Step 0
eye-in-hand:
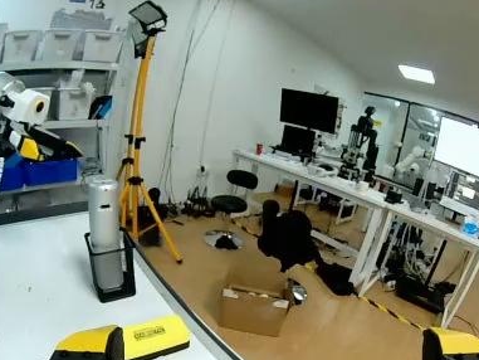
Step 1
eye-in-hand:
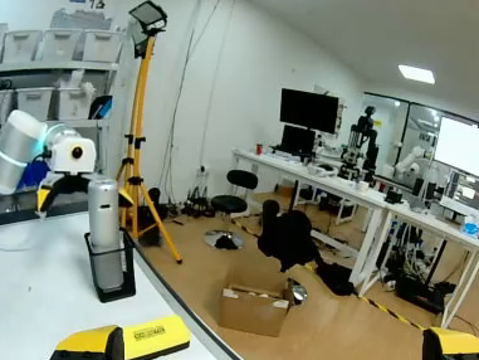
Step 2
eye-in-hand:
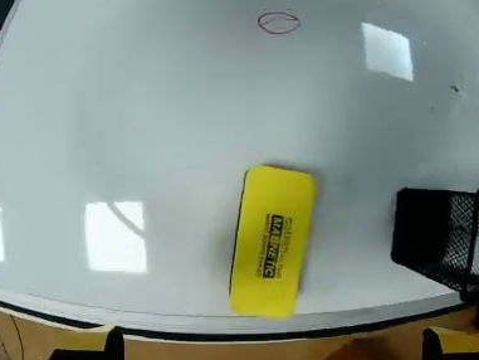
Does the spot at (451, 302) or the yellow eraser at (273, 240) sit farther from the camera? the spot at (451, 302)
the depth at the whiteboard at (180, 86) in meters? 0.20 m
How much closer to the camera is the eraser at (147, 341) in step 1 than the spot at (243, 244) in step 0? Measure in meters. 2.04 m
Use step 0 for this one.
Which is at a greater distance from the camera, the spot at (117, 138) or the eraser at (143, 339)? the spot at (117, 138)
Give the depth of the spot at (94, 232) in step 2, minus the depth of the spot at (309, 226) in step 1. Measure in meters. -1.41 m
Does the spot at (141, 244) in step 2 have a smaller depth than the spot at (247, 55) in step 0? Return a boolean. true
